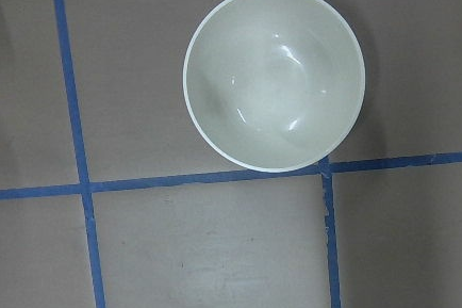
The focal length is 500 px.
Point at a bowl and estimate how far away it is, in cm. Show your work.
Position in the image: (273, 75)
Opposite edges: (209, 143), (338, 13)
Apparent size = sqrt((338 - 209)**2 + (143 - 13)**2) = 183 px
Physical size ~ 15.7 cm
Depth = focal length * physical size / apparent size = 500 * 15.7 / 183 = 42.9 cm
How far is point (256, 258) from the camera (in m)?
0.50
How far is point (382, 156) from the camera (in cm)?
47.8
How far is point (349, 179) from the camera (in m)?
0.48
